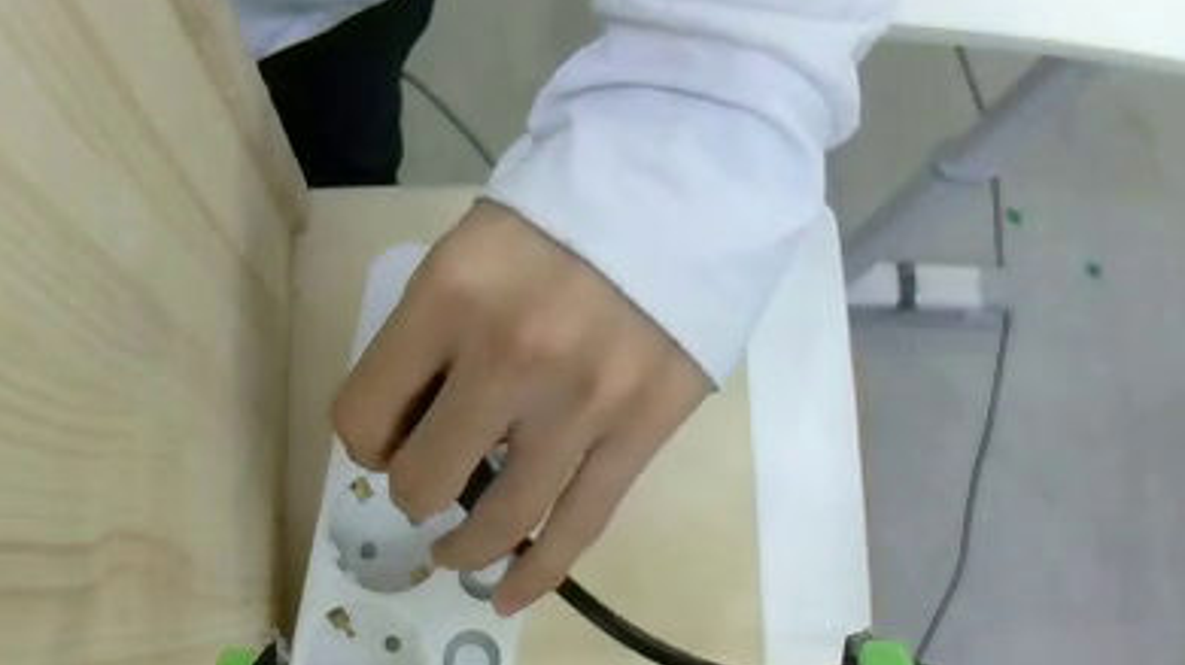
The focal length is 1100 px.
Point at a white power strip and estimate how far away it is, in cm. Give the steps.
Pixel: (399, 654)
Edges: (301, 609), (513, 650)
Size in pixels = sqrt((513 - 301)**2 + (650 - 609)**2) = 216 px
Physical size ~ 6.7 cm
Depth = focal length * physical size / size in pixels = 1100 * 6.7 / 216 = 34.1 cm
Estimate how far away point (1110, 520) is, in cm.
134.2
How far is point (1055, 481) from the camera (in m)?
1.349
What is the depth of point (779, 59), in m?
0.262
